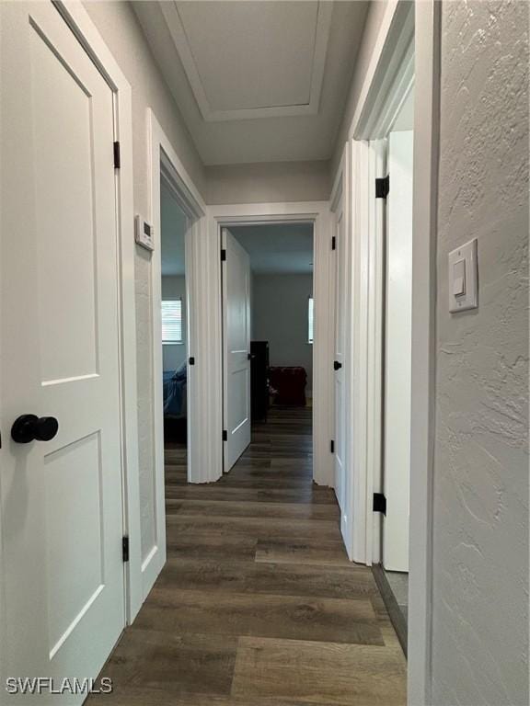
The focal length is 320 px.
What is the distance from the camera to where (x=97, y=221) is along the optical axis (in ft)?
3.51

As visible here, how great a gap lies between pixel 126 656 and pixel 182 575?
1.33 ft

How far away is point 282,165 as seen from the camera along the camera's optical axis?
8.04 ft

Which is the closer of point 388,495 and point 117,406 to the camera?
point 117,406

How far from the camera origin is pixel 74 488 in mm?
967

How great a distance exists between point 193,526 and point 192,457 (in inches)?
24.8

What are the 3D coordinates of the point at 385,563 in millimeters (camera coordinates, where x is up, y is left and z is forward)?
(-1001, -572, 1520)

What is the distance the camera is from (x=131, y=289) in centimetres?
127

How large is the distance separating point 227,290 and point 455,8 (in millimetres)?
2155

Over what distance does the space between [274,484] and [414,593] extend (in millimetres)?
1742

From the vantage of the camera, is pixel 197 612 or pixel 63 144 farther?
pixel 197 612

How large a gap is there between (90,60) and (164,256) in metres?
3.89

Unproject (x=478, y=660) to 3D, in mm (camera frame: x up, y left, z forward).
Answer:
(-524, -363, 544)

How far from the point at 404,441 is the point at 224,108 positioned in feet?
6.90

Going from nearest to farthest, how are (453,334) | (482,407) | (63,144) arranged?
(482,407) < (453,334) < (63,144)

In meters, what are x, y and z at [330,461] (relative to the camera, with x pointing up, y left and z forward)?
(-0.83, -0.50, 2.45)

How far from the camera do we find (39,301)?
814 mm

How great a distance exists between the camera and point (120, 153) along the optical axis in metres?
1.19

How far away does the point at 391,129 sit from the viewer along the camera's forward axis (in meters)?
1.44

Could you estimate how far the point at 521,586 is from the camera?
0.44 m

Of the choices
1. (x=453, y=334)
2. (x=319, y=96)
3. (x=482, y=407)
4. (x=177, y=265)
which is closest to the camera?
(x=482, y=407)

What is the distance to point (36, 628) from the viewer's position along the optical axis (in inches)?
30.7

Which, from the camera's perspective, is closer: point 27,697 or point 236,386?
point 27,697
